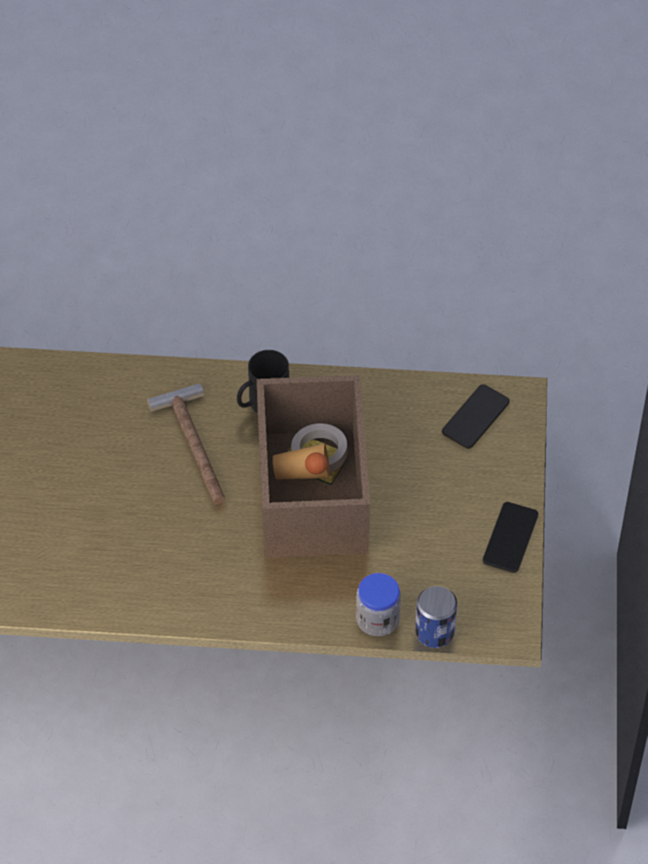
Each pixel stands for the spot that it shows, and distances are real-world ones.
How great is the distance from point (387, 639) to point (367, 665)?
2.383 ft

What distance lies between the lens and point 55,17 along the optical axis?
645.2cm

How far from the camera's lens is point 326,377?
4.749 metres

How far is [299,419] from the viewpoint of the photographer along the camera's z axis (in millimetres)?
4841

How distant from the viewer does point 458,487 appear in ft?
15.772

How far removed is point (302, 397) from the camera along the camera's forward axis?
4.782 m

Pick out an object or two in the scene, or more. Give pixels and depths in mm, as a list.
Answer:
- ball (315, 463): 4655 mm
- jar (378, 604): 4529 mm

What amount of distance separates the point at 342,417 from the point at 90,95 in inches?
70.29

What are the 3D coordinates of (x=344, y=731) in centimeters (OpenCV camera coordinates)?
(4.4, 63.7, 523.0)

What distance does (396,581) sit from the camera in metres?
4.559

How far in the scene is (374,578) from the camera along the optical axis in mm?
4562

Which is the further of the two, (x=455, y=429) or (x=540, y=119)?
(x=540, y=119)

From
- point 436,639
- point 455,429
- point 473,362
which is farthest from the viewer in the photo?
point 473,362

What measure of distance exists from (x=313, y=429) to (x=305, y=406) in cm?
5.0

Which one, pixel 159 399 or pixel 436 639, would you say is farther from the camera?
pixel 159 399

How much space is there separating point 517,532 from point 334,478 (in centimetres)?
37.3

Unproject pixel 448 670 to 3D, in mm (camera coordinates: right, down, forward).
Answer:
(269, 515, 5318)

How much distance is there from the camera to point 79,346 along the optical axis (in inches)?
229.33
